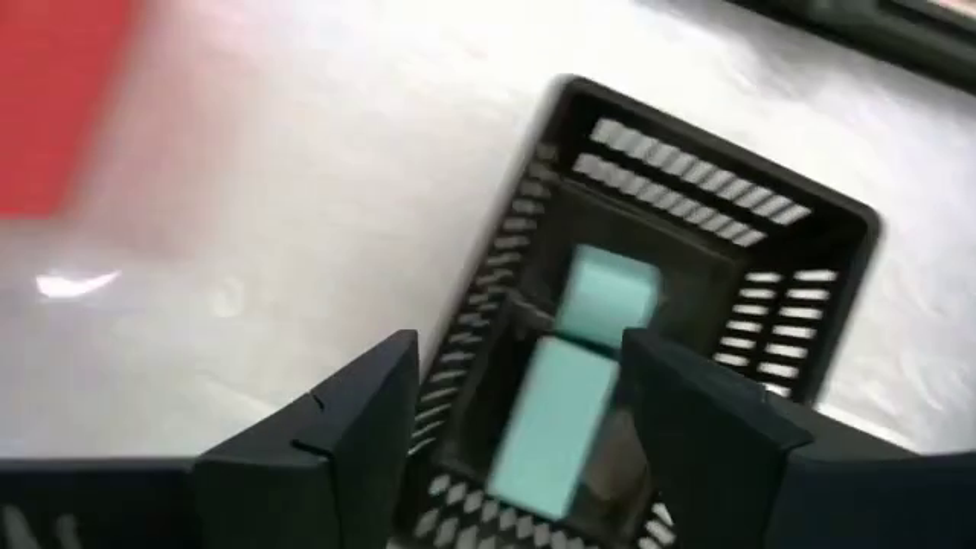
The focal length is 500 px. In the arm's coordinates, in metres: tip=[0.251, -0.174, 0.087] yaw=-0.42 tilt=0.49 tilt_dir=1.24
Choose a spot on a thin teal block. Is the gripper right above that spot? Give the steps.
Thin teal block: pixel (571, 378)
Going straight down, the gripper lands at: (522, 348)
Gap right in the picture: about 0.017 m
Gap up in the picture: about -0.010 m
Picture right, in the arm's axes = (cos(yaw), sin(yaw)) = (cos(-0.42), sin(-0.42)) = (0.913, -0.408)
Picture up, in the arm's axes = (-sin(yaw), cos(yaw)) = (0.408, 0.913)
Move = gap right * picture right + gap up * picture up = 0.017 * (0.913, -0.408) + (-0.010) * (0.408, 0.913) = (0.011, -0.016) m
New position = tip + move = (0.251, -0.174) + (0.011, -0.016) = (0.262, -0.190) m
Length of the move = sqrt(0.011^2 + (-0.016)^2) = 0.019 m
Lined up (within 0.02 m)? 0.019 < 0.02, so yes
